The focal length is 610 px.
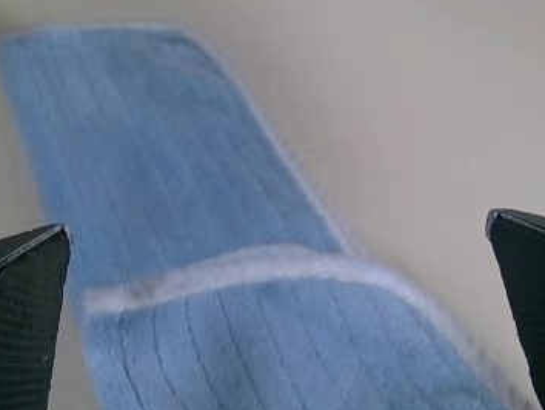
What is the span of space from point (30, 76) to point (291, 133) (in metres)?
0.13

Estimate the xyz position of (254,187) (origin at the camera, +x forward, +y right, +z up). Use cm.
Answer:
(25.3, -0.8, 0.7)

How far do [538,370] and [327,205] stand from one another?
17.1 cm

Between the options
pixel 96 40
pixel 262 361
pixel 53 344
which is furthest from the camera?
pixel 96 40

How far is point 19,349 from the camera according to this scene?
76 mm

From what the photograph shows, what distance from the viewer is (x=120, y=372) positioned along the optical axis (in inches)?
7.49

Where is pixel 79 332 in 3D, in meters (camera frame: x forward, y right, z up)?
(0.197, -0.064, -0.042)

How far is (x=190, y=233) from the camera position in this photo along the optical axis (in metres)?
0.23

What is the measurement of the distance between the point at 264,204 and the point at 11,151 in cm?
10.8

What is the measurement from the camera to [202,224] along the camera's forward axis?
23.4cm

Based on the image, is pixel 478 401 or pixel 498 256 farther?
pixel 478 401

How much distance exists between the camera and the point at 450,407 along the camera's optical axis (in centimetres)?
20.4

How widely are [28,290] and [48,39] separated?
25.3cm

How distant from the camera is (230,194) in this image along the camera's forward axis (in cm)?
24.7

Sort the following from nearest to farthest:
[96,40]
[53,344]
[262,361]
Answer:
[53,344], [262,361], [96,40]

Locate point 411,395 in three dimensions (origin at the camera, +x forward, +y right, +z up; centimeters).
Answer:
(20.4, 4.5, -6.2)

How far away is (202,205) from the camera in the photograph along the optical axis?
0.24m

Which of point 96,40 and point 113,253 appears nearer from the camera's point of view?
point 113,253

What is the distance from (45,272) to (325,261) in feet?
0.52

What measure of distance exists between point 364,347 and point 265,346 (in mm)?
35

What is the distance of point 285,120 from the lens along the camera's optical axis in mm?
294

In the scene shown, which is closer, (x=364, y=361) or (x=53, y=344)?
(x=53, y=344)

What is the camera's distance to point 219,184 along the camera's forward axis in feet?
0.82
